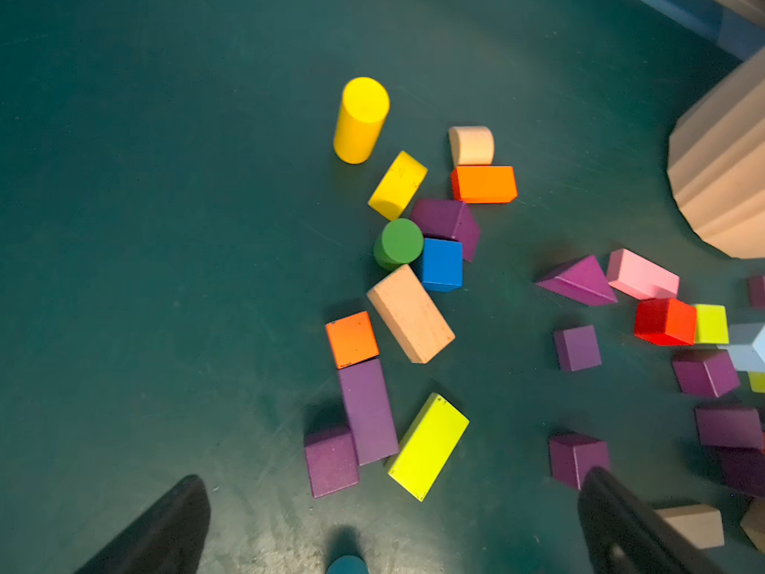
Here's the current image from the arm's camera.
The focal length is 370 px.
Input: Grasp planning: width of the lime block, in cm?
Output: 3.4 centimetres
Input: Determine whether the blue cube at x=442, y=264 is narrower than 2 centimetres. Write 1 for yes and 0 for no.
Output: 0
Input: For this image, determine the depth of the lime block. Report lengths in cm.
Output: 25.4 centimetres
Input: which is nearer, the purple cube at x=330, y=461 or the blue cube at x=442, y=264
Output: the purple cube
